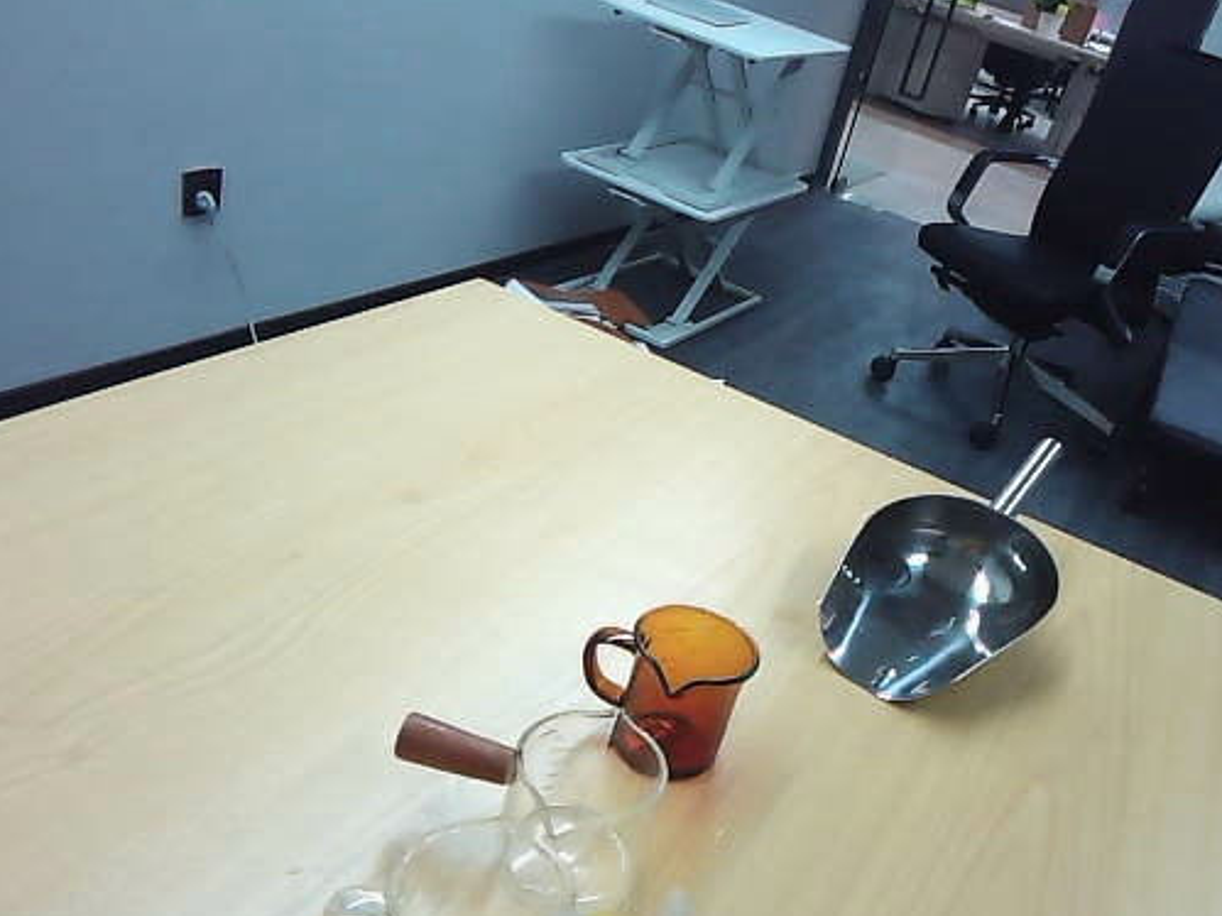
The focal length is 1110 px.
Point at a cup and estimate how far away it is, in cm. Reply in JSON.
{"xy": [691, 655], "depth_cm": 49.9}
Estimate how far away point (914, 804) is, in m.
0.547
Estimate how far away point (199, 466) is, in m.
0.635
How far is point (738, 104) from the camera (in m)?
3.226
